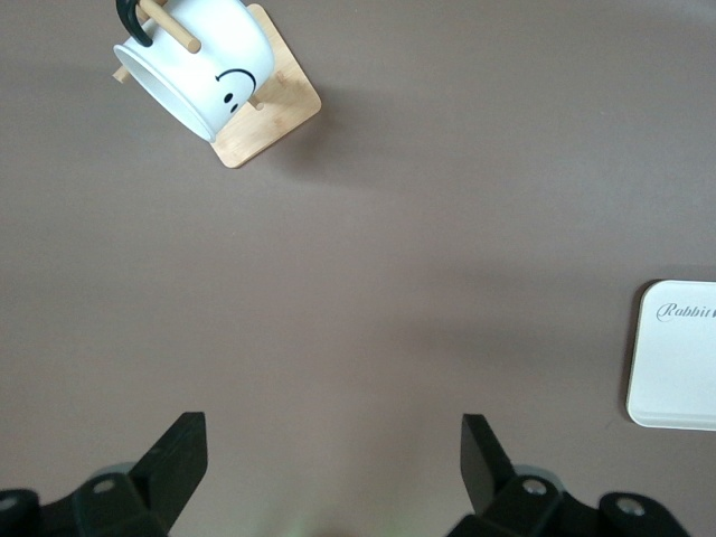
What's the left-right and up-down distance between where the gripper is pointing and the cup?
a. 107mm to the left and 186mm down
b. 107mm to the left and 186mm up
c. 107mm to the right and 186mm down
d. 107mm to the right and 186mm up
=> b.
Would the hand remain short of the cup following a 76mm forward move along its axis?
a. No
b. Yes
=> b.
